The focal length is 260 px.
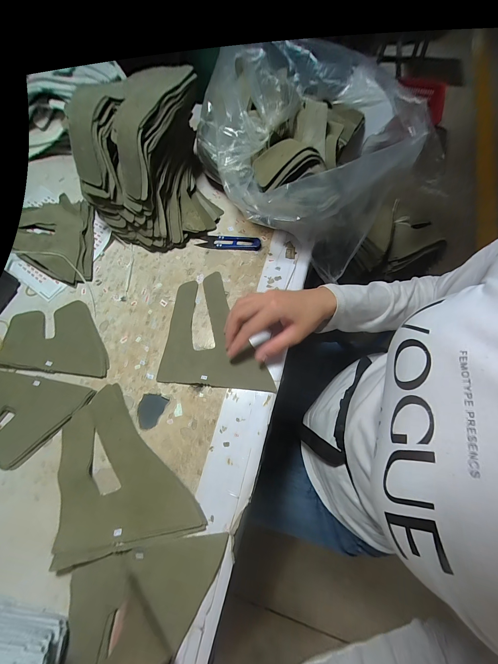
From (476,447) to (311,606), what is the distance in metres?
1.185

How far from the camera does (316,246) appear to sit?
1.281 feet

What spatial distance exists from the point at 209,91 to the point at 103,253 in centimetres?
27.9

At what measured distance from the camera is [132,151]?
0.319 meters

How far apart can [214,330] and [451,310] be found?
0.846 feet

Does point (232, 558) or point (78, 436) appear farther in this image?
point (78, 436)

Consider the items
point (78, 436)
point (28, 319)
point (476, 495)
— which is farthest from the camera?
point (28, 319)

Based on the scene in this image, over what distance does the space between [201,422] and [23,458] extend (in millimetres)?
212

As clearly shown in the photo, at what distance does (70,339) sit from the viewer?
357 mm

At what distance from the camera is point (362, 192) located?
0.348 metres

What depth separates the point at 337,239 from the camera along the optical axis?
1.270 ft

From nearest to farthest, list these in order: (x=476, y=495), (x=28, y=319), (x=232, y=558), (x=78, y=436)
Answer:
(x=476, y=495), (x=232, y=558), (x=78, y=436), (x=28, y=319)

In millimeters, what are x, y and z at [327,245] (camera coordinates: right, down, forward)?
(119, -133, 393)

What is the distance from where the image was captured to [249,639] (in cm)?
85.6

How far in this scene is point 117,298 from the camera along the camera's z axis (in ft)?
1.254

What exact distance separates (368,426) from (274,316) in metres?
0.166

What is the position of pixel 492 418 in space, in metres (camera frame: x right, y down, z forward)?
(0.150, 0.053, 0.158)

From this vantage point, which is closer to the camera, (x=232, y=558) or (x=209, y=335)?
(x=232, y=558)

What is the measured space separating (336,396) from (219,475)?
20.6 cm

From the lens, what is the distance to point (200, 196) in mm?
429

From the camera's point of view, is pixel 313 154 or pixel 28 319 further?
pixel 28 319

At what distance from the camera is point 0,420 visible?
32.1cm

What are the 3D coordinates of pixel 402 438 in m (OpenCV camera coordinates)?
(0.121, 0.085, 0.204)
